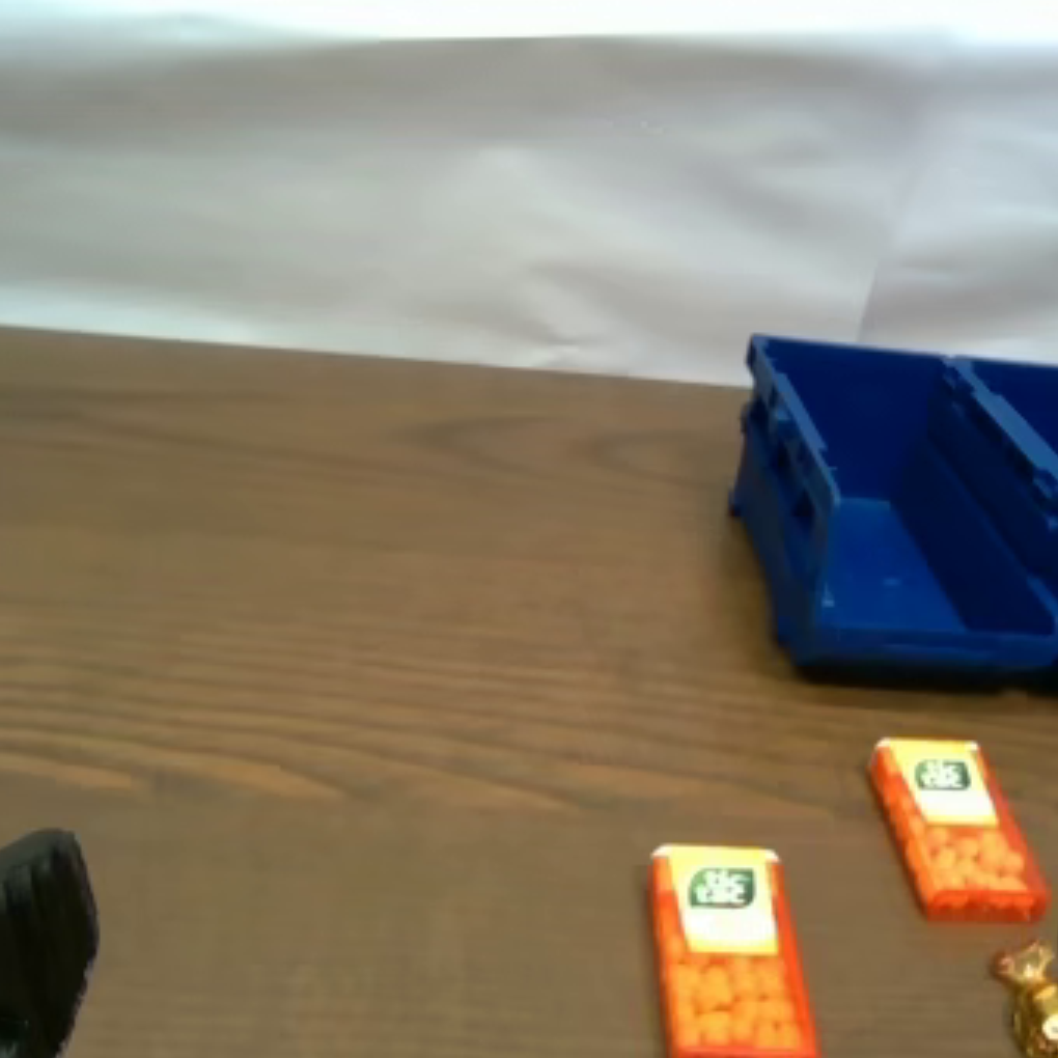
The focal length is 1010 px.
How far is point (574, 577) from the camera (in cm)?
43.5
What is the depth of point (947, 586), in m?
0.436
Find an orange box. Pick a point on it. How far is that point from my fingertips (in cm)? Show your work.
Where the fingertips would meet: pixel (559, 905), depth ≈ 9.6 cm
Orange box: pixel (735, 994), depth ≈ 26.2 cm
Ahead = object depth - fingertip depth = 26.2 - 9.6 = 16.6 cm
Right of the fingertips ≈ 4.6 cm
Down from the fingertips ≈ 8.5 cm
Total distance = sqrt(ahead^2 + right^2 + down^2) = sqrt(16.6^2 + 4.6^2 + 8.5^2) = 19.2 cm
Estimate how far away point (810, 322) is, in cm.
58.9
